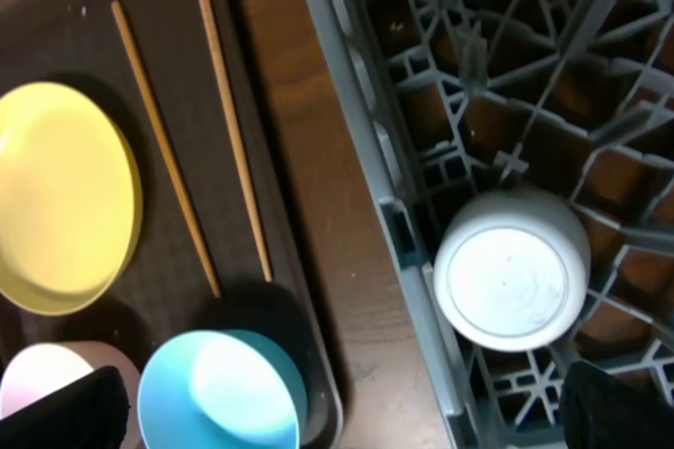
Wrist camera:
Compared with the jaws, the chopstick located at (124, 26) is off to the left.
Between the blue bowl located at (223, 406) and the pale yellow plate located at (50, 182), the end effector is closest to the blue bowl.
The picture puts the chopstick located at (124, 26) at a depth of 332 mm.
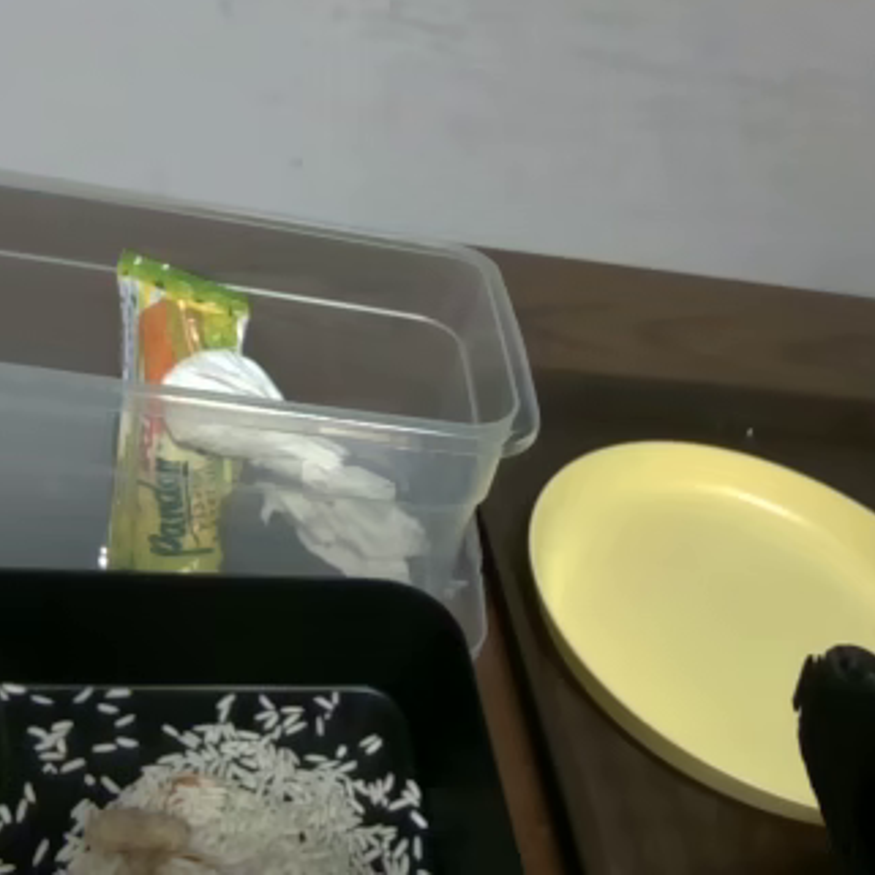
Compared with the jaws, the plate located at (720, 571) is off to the right.
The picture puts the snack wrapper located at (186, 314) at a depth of 343 mm.
